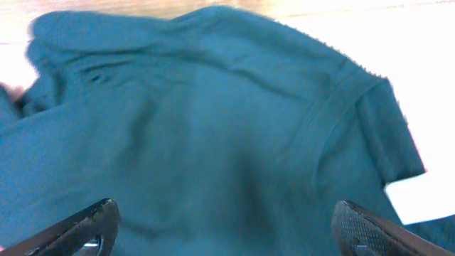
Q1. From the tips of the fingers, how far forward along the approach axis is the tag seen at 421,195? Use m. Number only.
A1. 0.067

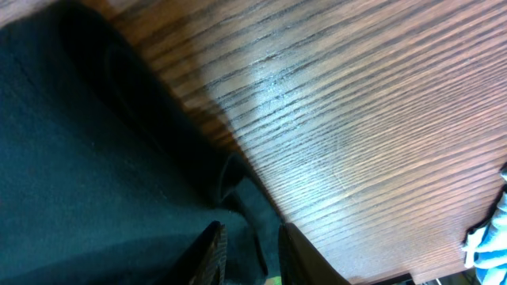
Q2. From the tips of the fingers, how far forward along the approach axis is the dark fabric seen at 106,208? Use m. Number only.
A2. 0.021

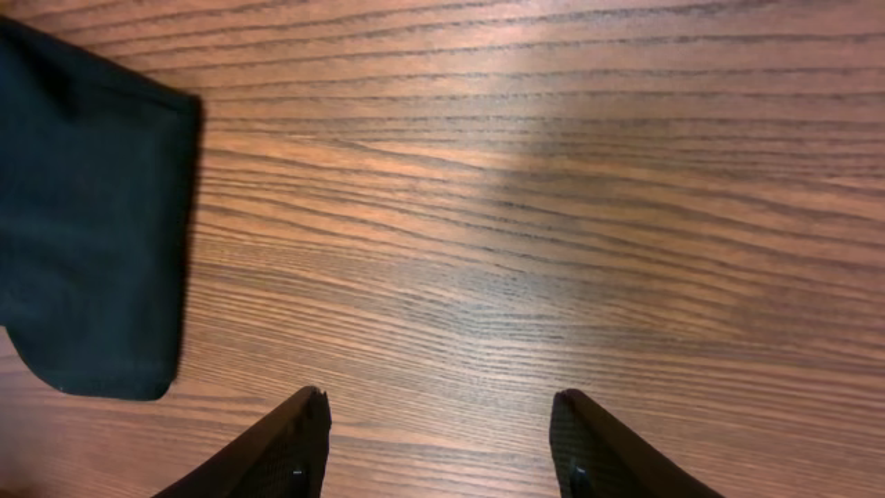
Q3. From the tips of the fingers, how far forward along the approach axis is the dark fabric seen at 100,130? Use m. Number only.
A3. 0.159

